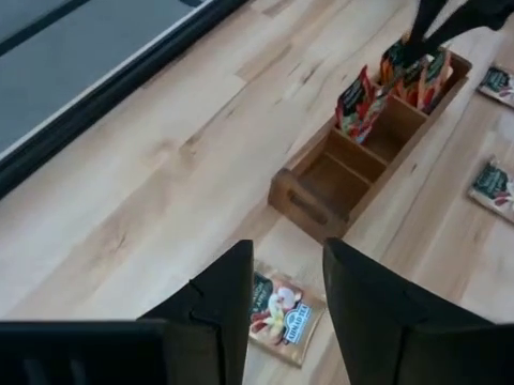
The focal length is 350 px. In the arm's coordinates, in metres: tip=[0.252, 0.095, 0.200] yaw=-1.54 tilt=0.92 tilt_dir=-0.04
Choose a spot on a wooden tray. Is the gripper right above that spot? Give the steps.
Wooden tray: pixel (327, 174)
Spot straight below the gripper: (252, 353)
Gap right in the picture ≈ 0.073 m
Gap up in the picture ≈ 0.165 m
Picture right, in the arm's axes = (cos(yaw), sin(yaw)) = (cos(-1.54), sin(-1.54)) = (0.031, -1.000)
Picture up, in the arm's axes = (-sin(yaw), cos(yaw)) = (1.000, 0.031)
Move = gap right · picture right + gap up · picture up = 0.073 · (0.031, -1.000) + 0.165 · (1.000, 0.031) = (0.167, -0.068) m
Goal = tip + move = (0.252, 0.095) + (0.167, -0.068) = (0.419, 0.027) m
Length of the move = √(0.167² + (-0.068)²) = 0.180 m
Lined up (within 0.02 m)? 0.180 ≥ 0.02, so no
